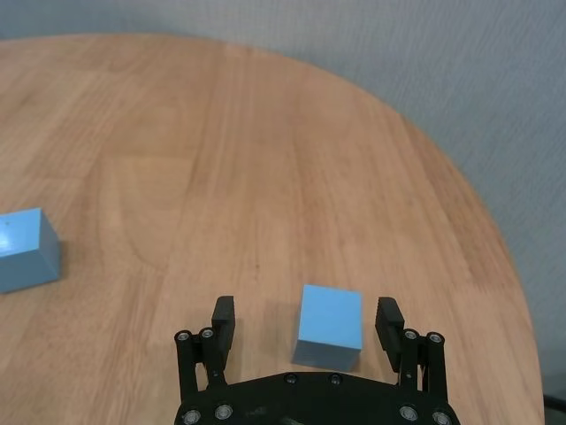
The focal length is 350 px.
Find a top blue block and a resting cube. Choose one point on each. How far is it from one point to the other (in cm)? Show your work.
Top blue block: at (331, 310), depth ~ 17.0 cm
Resting cube: at (329, 341), depth ~ 15.9 cm
Gap in the image plane ~ 1.2 cm
Depth gap = 17.0 - 15.9 = 1.1 cm
Straight-line distance = sqrt(gap in the image plane**2 + depth gap**2) = sqrt(1.2**2 + 1.1**2) = 1.6 cm
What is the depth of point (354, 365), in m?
0.183
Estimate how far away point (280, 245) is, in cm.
23.2
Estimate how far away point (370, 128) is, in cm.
33.7
